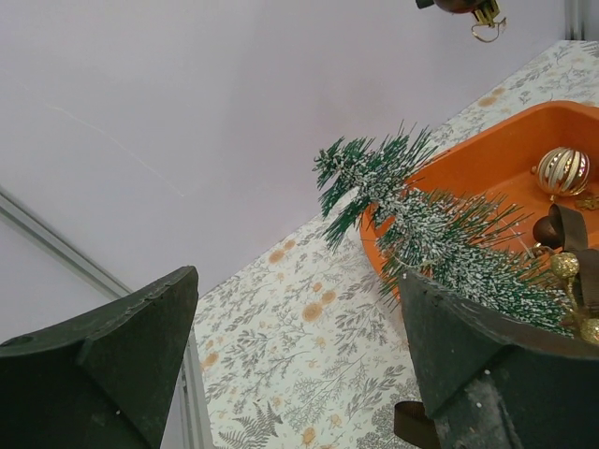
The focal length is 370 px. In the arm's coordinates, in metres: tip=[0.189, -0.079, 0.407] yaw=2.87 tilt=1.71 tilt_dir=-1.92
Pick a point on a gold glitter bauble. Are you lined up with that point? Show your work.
Gold glitter bauble: pixel (564, 262)
Spot straight below the gripper: (400, 406)
Offset right in the picture ≈ 0.109 m
Offset up in the picture ≈ 0.027 m
Picture right, in the arm's axes = (cos(yaw), sin(yaw)) = (cos(2.87), sin(2.87)) = (-0.963, 0.268)
Picture up, in the arm's axes = (-sin(yaw), cos(yaw)) = (-0.268, -0.963)
Move = offset right × picture right + offset up × picture up = 0.109 × (-0.963, 0.268) + 0.027 × (-0.268, -0.963) = (-0.112, 0.003) m
Goal = tip + move = (0.189, -0.079) + (-0.112, 0.003) = (0.077, -0.076) m
Length of the move = √((-0.112)² + 0.003²) = 0.112 m
Lined up (within 0.02 m)? 0.112 ≥ 0.02, so no
